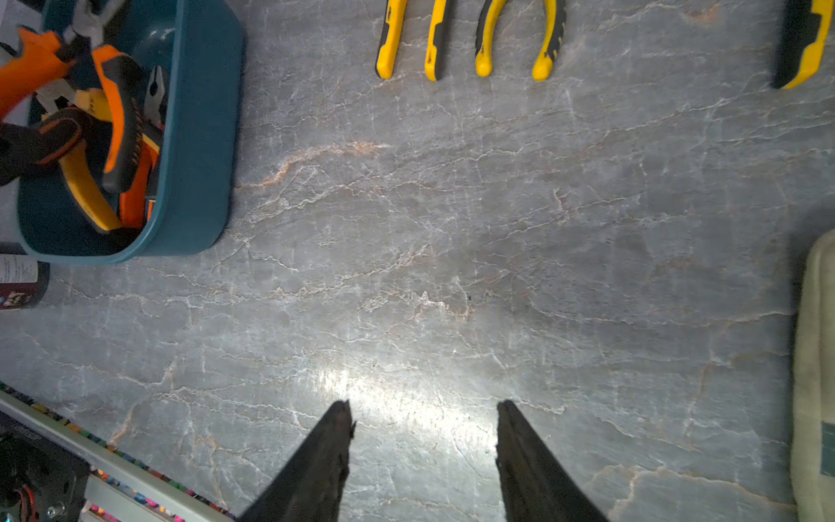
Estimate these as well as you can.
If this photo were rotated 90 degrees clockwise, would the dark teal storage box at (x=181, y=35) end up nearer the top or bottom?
top

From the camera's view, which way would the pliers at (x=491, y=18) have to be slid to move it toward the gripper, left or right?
left

